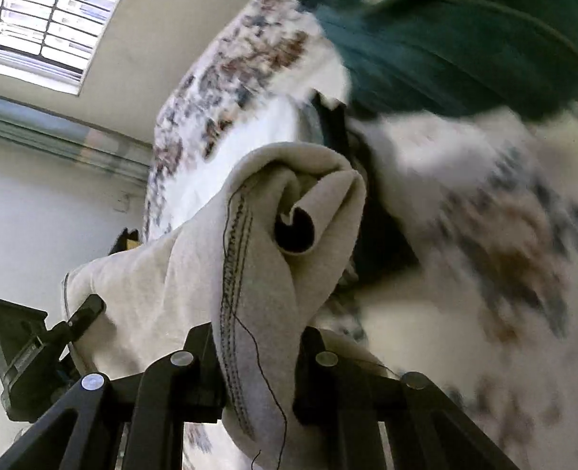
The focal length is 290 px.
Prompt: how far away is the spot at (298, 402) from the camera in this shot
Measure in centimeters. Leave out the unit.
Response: 7.1

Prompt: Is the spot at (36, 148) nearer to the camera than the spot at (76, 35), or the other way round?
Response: spot at (76, 35)

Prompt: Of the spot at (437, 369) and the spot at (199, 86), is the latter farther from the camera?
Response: Yes

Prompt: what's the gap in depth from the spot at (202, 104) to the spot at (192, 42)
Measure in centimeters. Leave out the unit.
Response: 36.1

